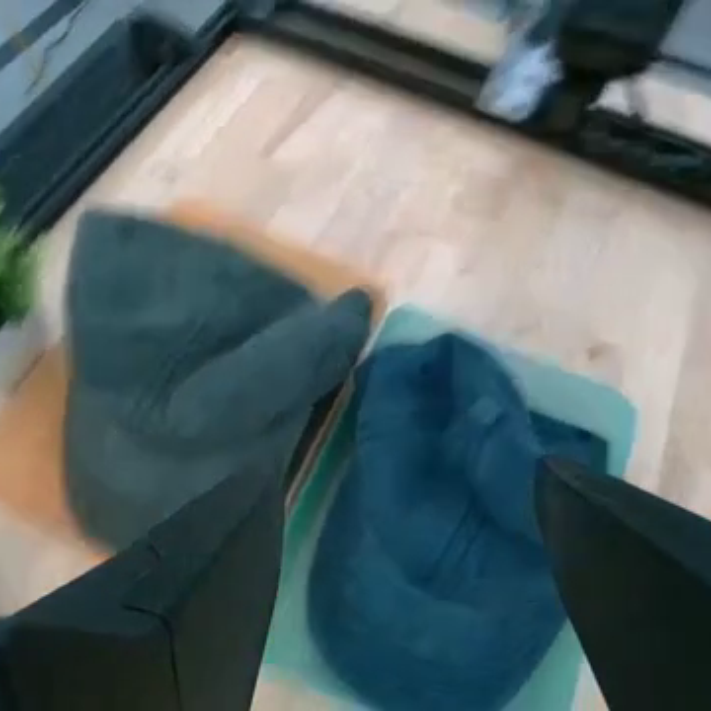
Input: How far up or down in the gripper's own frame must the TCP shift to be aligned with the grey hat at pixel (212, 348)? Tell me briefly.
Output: It's 7.2 cm down in the gripper's frame.
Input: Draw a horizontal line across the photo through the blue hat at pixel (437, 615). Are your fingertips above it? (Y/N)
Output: Y.
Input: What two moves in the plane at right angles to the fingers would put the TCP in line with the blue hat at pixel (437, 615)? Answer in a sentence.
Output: Move the gripper 4.4 cm to the right and 21.0 cm down.
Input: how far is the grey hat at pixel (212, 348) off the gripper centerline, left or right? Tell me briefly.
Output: 9.3 cm to the left.
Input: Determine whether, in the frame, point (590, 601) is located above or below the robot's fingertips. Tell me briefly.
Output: Point (590, 601) appears below the robot's fingertips in the frame.
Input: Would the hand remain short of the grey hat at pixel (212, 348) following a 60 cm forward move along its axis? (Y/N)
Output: N
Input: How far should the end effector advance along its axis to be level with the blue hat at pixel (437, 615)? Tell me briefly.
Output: Estimated 20.3 cm.
